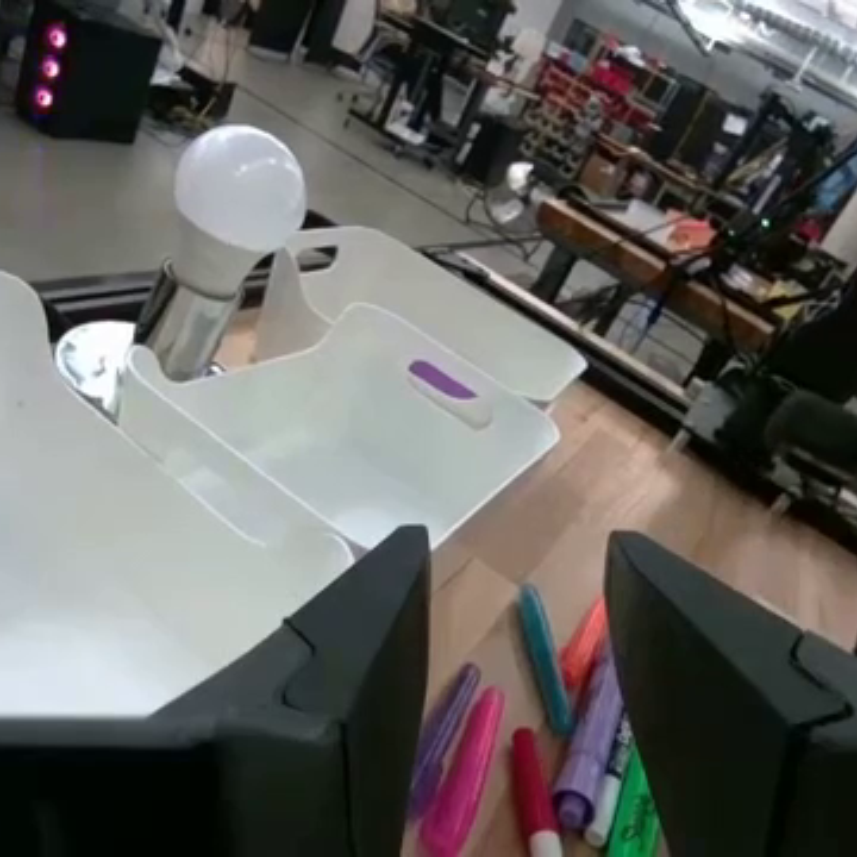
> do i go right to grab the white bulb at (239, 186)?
No.
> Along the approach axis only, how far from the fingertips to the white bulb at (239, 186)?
About 24.8 centimetres.
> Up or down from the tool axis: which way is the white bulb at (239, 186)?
Up.
